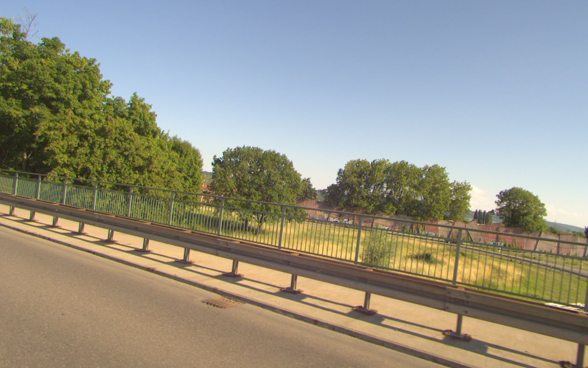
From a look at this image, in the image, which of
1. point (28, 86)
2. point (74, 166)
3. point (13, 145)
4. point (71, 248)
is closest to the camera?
point (71, 248)

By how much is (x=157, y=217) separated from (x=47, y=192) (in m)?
7.81

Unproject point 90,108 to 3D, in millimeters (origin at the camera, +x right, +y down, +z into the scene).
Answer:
(-13792, -4844, 25989)

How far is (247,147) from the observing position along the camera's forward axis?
69.6 meters

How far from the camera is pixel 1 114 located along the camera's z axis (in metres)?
23.6

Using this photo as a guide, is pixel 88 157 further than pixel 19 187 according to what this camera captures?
Yes

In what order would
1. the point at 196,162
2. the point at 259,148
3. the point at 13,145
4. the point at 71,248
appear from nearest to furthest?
1. the point at 71,248
2. the point at 13,145
3. the point at 196,162
4. the point at 259,148

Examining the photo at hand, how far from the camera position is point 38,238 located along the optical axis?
9039 mm

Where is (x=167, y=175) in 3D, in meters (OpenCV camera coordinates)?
(-8.71, -0.56, 25.76)

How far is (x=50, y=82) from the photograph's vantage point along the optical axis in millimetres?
23924

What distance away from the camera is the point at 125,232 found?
8.29m

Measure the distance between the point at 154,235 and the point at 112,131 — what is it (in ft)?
57.3

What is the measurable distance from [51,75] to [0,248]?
73.3 feet

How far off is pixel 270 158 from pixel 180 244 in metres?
57.0

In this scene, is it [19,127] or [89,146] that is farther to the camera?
[19,127]

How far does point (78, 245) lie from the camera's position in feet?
27.5

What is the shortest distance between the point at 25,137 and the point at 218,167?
39117 millimetres

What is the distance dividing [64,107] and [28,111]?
2.35m

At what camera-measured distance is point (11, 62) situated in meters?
24.5

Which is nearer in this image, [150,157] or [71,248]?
[71,248]

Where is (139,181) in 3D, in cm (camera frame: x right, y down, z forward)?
(-916, -14, 2225)

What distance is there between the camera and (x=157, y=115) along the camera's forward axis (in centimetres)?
3022

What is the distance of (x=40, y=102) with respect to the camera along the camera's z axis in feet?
91.1
